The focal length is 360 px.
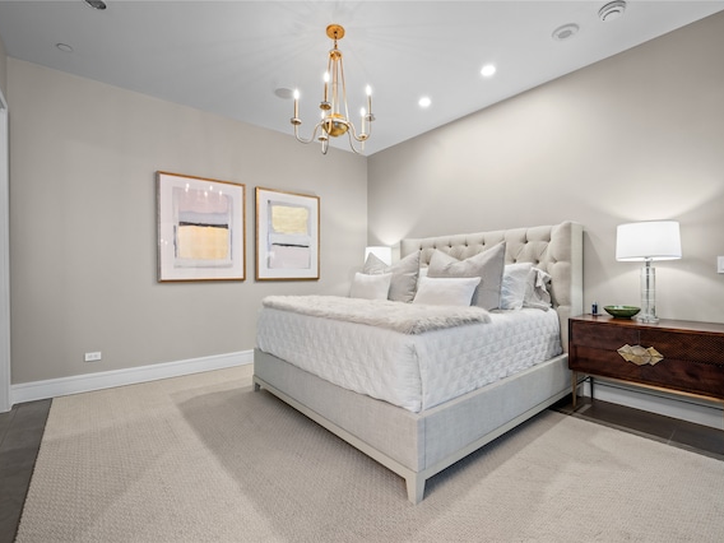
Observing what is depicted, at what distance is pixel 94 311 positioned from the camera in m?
3.41

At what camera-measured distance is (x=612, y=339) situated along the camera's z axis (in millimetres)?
2451

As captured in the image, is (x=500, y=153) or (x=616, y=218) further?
(x=500, y=153)

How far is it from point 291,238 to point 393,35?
8.55ft

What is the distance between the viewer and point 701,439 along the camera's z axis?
2.19 m

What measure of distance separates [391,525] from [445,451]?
43 cm

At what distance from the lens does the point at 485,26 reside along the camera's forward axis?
2.55m

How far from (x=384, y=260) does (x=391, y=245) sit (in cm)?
30

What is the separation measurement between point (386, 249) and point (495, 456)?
3.15 m

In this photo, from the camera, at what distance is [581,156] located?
308 cm

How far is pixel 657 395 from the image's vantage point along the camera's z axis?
2.59 m

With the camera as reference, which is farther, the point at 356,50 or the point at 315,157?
the point at 315,157

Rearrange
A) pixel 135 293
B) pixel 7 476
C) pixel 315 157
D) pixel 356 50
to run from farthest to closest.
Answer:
1. pixel 315 157
2. pixel 135 293
3. pixel 356 50
4. pixel 7 476

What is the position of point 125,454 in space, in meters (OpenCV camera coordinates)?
(-1.36, 1.06, 2.15)

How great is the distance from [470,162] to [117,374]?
413 centimetres

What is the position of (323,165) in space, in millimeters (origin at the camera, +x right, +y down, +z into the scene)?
(-516, -1442, 4947)

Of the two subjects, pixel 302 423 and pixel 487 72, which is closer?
pixel 302 423

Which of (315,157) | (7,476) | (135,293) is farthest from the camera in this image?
(315,157)

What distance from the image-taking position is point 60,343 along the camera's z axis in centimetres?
325

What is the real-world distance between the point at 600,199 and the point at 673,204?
497 mm

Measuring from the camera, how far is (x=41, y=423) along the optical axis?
8.66 ft

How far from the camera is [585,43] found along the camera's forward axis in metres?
2.73

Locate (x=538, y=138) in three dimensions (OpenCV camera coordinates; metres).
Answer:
(1.68, -1.26, 3.37)
